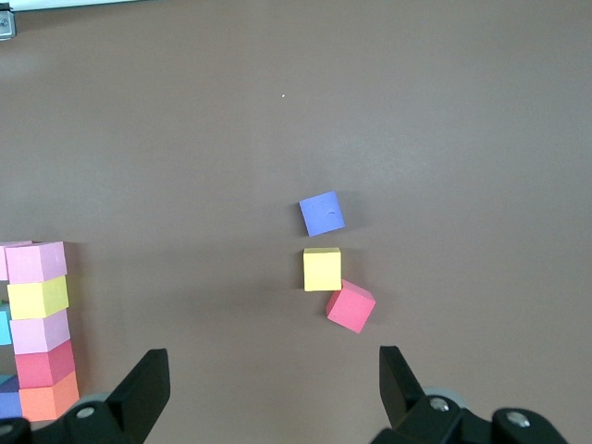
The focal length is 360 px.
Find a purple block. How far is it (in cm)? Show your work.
Position in the image: (42, 335)
Edge pixels: (37, 318), (44, 351)
Size in pixels = √((44 − 37)² + (351 − 318)²) = 34 px
True size ≈ 5.8 cm
Distance = focal length × true size ÷ size in pixels = 360 × 5.8 ÷ 34 = 61.4 cm
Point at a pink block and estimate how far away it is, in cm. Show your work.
Position in the image: (350, 305)
Edge pixels: (341, 324), (359, 287)
Size in pixels = √((359 − 341)² + (324 − 287)²) = 41 px
True size ≈ 6.7 cm
Distance = focal length × true size ÷ size in pixels = 360 × 6.7 ÷ 41 = 58.8 cm
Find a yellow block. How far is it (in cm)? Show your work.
Position in the image: (33, 301)
Edge pixels: (36, 283), (41, 318)
Size in pixels = √((41 − 36)² + (318 − 283)²) = 35 px
True size ≈ 6.0 cm
Distance = focal length × true size ÷ size in pixels = 360 × 6.0 ÷ 35 = 61.7 cm
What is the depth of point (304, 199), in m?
0.627
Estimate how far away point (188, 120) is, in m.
0.626
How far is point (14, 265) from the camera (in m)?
0.600
